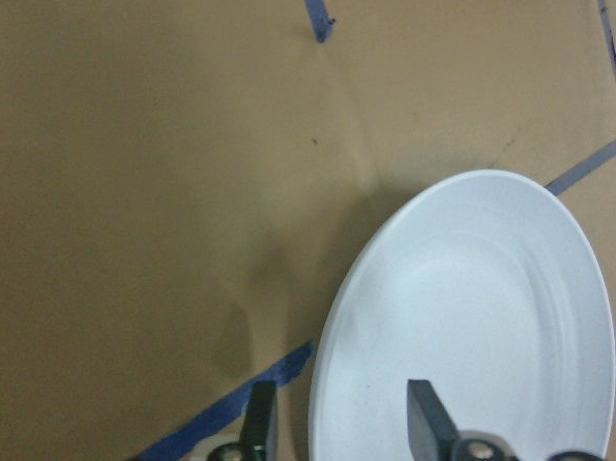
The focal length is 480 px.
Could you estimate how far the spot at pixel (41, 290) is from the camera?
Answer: 0.141 m
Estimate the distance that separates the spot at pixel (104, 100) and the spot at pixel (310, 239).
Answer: 0.089 m
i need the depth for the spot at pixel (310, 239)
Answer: 0.192 m
